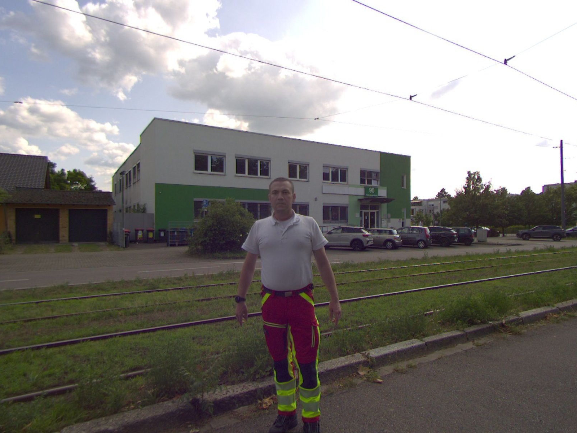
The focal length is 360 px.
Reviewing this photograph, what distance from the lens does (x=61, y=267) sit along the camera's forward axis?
42.5ft

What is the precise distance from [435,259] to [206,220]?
10.4 m

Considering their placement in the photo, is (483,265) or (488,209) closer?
(483,265)

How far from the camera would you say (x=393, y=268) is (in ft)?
36.9

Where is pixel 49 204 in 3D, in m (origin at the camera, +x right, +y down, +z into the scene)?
(-15.99, -0.77, 23.79)

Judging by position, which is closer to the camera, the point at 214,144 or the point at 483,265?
the point at 483,265

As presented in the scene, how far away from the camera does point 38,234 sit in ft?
77.6

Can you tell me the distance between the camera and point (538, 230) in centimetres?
3688

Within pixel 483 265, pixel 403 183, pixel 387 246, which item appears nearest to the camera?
pixel 483 265

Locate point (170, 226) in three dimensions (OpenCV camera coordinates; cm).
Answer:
(-787, 65, 2372)

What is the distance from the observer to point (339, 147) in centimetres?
3704

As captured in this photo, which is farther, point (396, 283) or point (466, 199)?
point (466, 199)

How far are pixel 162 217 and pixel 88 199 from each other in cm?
515

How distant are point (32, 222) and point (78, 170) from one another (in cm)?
2111

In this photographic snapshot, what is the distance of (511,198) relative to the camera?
47.9 metres

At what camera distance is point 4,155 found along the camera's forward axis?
101 feet

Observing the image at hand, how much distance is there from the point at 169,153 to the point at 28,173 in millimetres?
11326

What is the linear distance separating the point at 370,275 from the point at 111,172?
5132 cm

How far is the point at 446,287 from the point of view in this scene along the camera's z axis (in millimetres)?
7840

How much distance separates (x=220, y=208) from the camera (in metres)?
18.0

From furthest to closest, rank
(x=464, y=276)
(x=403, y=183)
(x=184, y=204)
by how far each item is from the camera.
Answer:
(x=403, y=183) > (x=184, y=204) > (x=464, y=276)

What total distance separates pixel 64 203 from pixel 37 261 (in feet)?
36.3

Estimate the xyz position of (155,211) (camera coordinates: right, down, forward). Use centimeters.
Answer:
(-1023, -39, 2729)
